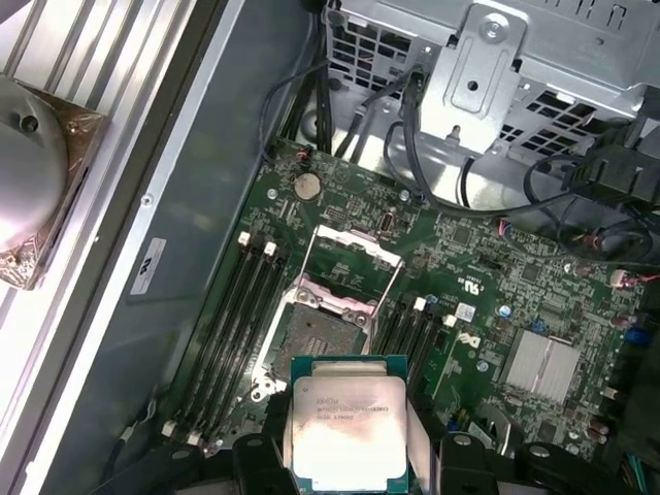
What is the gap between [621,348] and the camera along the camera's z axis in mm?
302

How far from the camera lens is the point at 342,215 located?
1.028 feet

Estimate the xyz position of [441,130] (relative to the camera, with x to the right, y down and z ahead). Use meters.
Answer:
(0.065, -0.069, 0.233)

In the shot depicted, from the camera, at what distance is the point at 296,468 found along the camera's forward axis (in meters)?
0.15

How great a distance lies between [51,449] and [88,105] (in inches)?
11.56

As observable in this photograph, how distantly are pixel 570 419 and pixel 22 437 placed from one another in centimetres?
33.5

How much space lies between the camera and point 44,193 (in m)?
0.32

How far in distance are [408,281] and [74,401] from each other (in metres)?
0.22

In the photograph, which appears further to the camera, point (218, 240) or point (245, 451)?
point (218, 240)

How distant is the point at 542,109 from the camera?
0.857 ft

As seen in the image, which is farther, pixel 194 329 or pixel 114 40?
pixel 114 40

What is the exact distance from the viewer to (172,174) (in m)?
0.17

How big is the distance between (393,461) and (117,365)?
15.0 centimetres

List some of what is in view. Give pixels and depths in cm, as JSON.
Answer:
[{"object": "cpu cover", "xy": [358, 240], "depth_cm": 26.4}]

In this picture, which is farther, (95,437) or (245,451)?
(95,437)

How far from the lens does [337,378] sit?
0.505ft

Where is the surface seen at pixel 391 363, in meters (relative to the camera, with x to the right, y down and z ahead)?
(0.026, 0.045, 0.165)

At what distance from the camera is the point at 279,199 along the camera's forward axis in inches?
12.41
